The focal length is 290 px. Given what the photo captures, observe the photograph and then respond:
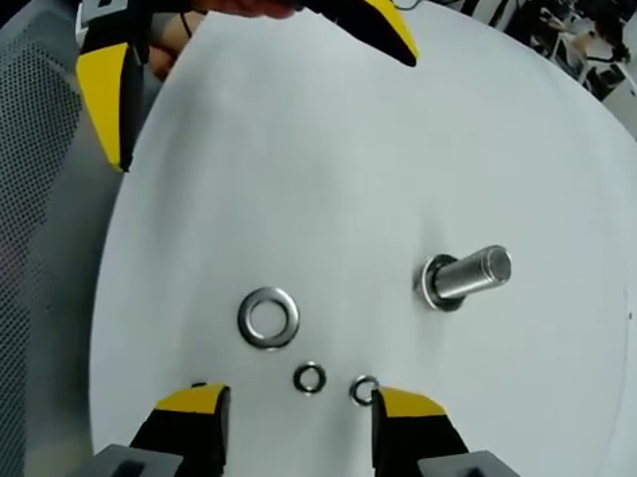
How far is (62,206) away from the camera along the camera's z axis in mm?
148

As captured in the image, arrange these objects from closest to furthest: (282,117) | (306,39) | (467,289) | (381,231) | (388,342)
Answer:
(467,289) < (388,342) < (381,231) < (282,117) < (306,39)

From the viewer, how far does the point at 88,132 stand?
16.3 cm

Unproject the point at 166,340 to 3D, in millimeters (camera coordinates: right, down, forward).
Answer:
(-91, 60, 146)

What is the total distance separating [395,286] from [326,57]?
0.699 feet

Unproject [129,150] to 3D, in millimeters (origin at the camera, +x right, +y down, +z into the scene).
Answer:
(-61, -31, 77)

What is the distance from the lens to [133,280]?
0.508ft

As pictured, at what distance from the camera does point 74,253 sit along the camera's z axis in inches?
6.14

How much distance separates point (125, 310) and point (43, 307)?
7.5 centimetres

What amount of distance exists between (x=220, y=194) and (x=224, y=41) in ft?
0.62

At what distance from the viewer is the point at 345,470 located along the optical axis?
131 millimetres

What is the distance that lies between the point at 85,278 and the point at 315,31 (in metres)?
0.32

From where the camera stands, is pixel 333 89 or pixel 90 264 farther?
pixel 333 89

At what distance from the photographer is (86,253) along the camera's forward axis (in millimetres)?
164

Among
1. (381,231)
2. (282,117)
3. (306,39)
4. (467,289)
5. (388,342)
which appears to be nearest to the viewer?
(467,289)

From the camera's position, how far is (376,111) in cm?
21.4

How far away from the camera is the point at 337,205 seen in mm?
183

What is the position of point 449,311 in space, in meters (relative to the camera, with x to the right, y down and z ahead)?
(0.086, 0.045, 0.169)

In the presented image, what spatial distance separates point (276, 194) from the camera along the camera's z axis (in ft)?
0.59

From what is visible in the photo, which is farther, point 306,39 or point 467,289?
point 306,39

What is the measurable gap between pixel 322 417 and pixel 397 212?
0.449 ft

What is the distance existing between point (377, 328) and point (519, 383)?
13.2 cm
